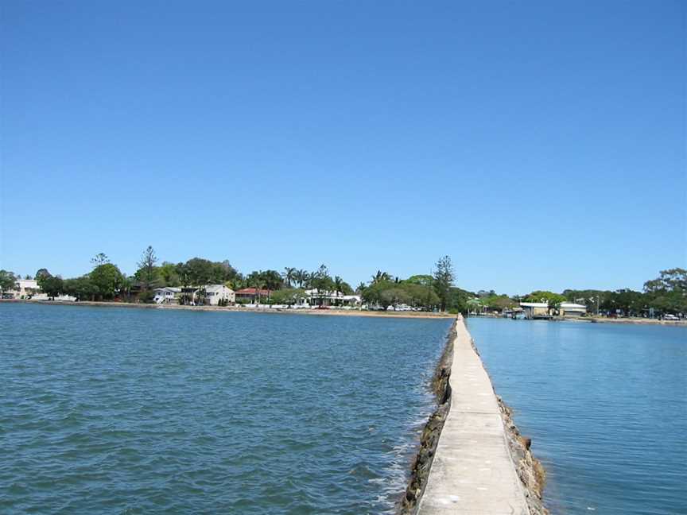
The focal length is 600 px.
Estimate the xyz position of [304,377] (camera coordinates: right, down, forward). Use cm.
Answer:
(-163, 497, 2505)

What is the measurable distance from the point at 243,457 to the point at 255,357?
67.1ft

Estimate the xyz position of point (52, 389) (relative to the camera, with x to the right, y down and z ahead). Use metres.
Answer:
(-9.24, 4.17, 19.14)

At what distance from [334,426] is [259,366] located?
502 inches

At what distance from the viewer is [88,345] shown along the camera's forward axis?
35812 mm

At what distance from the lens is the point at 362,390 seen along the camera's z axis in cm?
2220

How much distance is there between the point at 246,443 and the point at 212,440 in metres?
0.77

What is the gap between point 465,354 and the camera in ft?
88.3

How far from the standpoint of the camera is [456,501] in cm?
730

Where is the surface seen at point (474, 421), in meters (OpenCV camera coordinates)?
(2.60, 3.26, 11.99)

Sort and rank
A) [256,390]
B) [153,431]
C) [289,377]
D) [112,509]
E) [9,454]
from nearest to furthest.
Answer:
1. [112,509]
2. [9,454]
3. [153,431]
4. [256,390]
5. [289,377]

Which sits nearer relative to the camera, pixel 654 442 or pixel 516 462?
pixel 516 462

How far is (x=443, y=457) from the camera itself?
9.31 m

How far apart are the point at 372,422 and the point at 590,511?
7.16 metres

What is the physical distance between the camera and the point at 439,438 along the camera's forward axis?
10.7 meters

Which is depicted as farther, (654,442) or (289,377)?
(289,377)

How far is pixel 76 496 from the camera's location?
9688mm

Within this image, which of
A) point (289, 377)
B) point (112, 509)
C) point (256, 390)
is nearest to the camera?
point (112, 509)

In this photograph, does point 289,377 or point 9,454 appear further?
point 289,377

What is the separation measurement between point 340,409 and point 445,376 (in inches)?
205

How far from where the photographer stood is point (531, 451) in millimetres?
14047

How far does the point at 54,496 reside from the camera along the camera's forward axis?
380 inches

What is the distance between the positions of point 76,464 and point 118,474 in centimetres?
107
